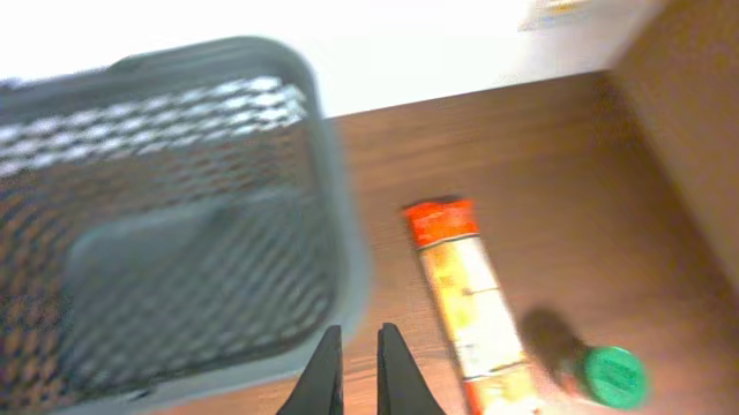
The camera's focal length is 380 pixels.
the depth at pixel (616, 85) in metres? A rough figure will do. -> 0.68 metres.
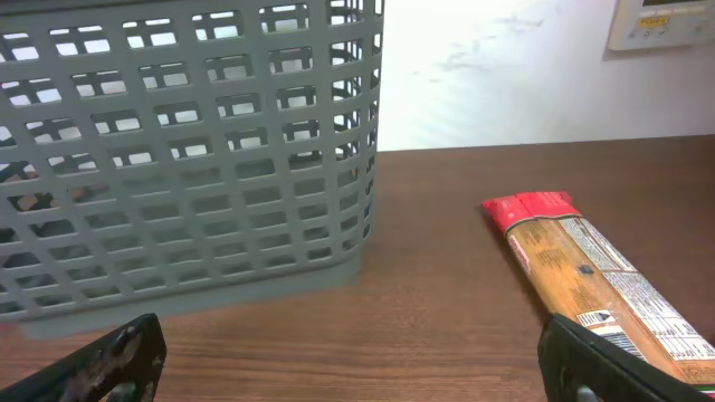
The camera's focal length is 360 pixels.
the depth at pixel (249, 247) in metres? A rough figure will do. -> 0.29 metres.
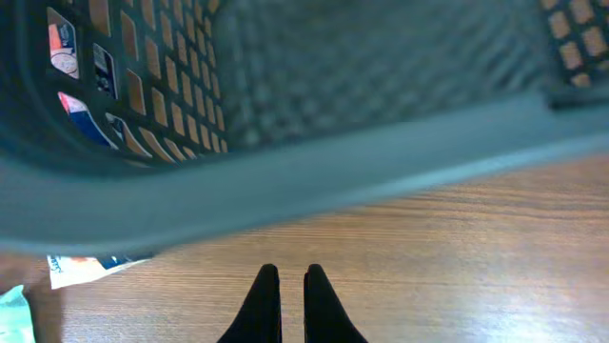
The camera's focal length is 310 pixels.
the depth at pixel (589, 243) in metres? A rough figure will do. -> 0.33 metres.
